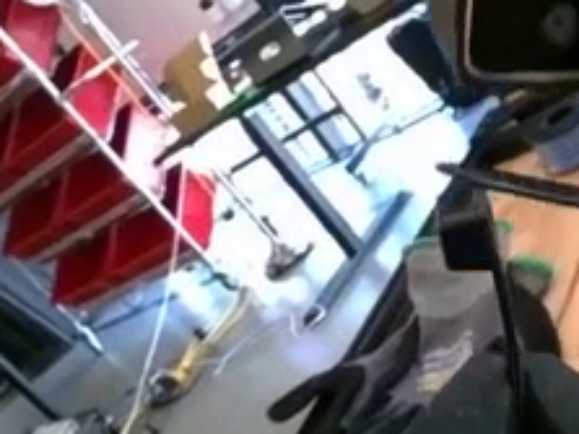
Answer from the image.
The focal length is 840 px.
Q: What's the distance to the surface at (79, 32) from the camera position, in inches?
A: 144.9 in from the camera.
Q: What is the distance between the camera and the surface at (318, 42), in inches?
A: Close to 93.2 in.
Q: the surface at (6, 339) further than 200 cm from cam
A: Yep.
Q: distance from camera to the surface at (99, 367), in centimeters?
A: The surface at (99, 367) sits about 442.2 cm away.
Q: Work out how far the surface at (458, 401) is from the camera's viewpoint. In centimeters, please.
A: Its depth is about 8.5 cm.
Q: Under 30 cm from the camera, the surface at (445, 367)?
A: Nope.
